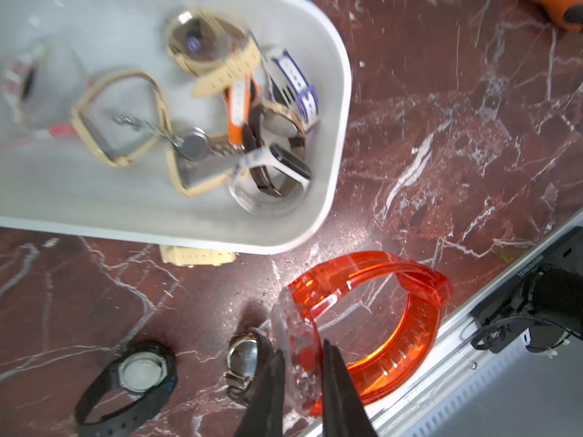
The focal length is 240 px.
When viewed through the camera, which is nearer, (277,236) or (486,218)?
(277,236)

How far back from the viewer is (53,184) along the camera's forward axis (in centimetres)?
20.1

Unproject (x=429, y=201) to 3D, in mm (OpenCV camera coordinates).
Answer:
(160, -19, 274)

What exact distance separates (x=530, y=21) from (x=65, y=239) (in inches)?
20.41

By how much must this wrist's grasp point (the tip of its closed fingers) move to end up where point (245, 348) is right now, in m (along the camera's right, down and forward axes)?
(-0.050, 0.070, 0.149)

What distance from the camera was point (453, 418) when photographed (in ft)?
1.075

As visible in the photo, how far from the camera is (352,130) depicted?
246mm

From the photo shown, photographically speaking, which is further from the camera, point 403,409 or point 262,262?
point 403,409

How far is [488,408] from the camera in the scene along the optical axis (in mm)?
336

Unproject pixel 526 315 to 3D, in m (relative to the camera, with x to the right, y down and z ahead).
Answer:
(0.304, 0.117, 0.300)

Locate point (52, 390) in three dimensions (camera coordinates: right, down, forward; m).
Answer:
(-0.215, 0.146, 0.232)

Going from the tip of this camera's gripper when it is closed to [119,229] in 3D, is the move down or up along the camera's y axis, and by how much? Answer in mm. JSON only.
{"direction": "up", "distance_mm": 43}

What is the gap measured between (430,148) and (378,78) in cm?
9.2

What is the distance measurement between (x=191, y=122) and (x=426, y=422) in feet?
1.444

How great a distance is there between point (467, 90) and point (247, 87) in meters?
0.246

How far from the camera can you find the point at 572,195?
1.030 feet

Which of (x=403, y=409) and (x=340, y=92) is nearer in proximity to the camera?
(x=340, y=92)

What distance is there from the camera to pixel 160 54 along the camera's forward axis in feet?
0.659

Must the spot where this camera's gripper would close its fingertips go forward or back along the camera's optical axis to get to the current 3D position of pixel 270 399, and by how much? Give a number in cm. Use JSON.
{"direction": "back", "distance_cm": 2.9}

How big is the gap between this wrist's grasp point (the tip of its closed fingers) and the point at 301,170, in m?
0.133

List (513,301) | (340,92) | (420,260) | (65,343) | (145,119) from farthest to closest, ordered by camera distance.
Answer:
1. (513,301)
2. (420,260)
3. (65,343)
4. (145,119)
5. (340,92)

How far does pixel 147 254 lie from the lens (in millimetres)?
229

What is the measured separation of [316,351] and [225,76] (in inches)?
6.70

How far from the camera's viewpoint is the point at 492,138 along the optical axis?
0.278 metres

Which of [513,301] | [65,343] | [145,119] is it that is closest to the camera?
[145,119]

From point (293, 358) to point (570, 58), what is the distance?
17.95 inches

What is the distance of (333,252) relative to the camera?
0.861ft
